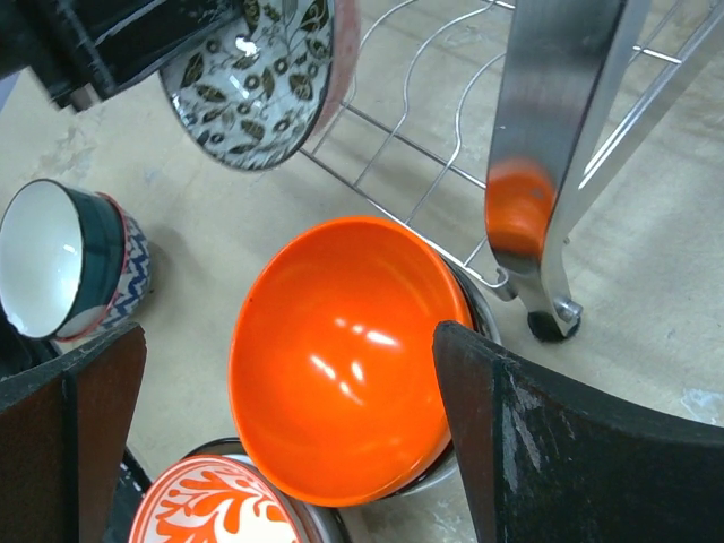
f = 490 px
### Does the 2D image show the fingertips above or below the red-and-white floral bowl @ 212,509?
above

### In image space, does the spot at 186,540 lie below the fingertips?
yes

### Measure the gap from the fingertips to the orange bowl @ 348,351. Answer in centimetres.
8.0cm

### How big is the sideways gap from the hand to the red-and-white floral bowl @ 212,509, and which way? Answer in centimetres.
4.3cm left

